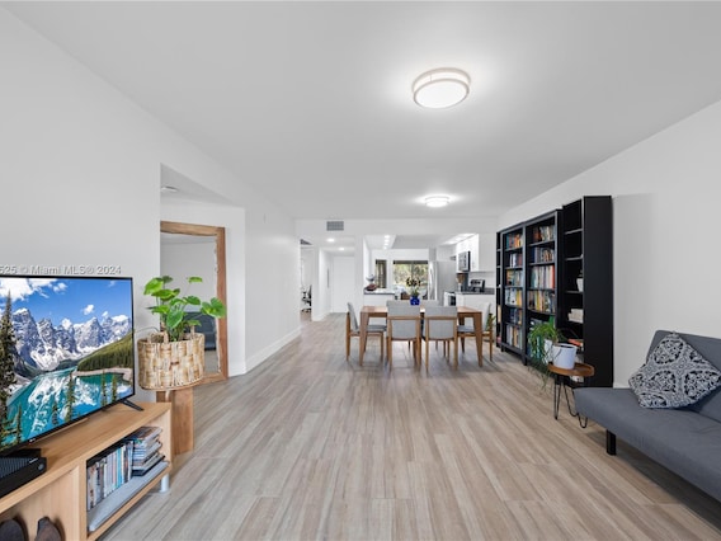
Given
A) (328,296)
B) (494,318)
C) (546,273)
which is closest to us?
(546,273)

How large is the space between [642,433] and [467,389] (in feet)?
6.42

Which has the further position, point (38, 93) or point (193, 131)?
point (193, 131)

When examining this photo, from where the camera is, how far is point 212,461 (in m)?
2.32

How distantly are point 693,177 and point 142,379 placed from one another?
4.34 meters

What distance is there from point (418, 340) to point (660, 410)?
9.18 ft

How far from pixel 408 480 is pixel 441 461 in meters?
0.34

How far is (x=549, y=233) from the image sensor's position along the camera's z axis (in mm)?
4388

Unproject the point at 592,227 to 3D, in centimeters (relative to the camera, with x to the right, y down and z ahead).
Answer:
(243, -44, 343)

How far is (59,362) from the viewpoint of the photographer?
1.46 m

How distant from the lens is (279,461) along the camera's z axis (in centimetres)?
231

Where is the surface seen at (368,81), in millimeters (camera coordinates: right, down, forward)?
(54, -1206, 2115)

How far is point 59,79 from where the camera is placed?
5.99ft

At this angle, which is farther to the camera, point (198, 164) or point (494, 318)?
point (494, 318)

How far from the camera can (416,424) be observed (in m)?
2.89

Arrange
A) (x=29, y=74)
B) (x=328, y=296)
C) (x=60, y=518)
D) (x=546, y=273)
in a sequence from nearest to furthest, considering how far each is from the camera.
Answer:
(x=60, y=518) < (x=29, y=74) < (x=546, y=273) < (x=328, y=296)

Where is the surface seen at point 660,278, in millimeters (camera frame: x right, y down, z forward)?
(2669, 74, 2903)

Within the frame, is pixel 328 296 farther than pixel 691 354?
Yes

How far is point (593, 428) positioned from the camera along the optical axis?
109 inches

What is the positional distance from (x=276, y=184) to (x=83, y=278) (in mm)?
3123

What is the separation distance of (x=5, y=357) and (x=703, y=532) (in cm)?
324

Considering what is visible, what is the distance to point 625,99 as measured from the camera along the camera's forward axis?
2.34 m

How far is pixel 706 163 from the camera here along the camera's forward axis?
2488mm
